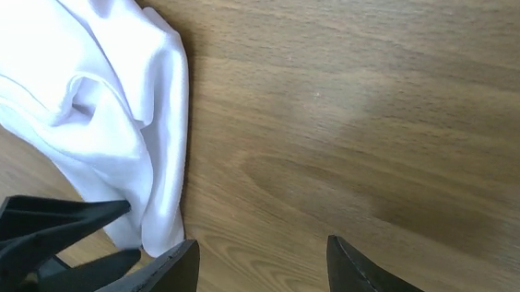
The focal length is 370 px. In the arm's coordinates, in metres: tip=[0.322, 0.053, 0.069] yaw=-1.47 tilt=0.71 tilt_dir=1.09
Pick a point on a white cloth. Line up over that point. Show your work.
White cloth: pixel (83, 75)
Going straight down, the gripper lands at: (313, 203)
Offset right in the image: about -0.121 m
Offset up in the image: about 0.055 m
Image right, in the arm's axes = (cos(yaw), sin(yaw)) = (cos(-1.47), sin(-1.47)) = (0.101, -0.995)
Image up, in the arm's axes = (-sin(yaw), cos(yaw)) = (0.995, 0.101)
Move = offset right * image right + offset up * image up = -0.121 * (0.101, -0.995) + 0.055 * (0.995, 0.101) = (0.043, 0.126) m
New position = tip + move = (0.322, 0.053) + (0.043, 0.126) = (0.365, 0.179) m
Length of the move = sqrt(0.043^2 + 0.126^2) = 0.133 m
Lined up before the move (within 0.02 m)? 0.133 >= 0.02, so no
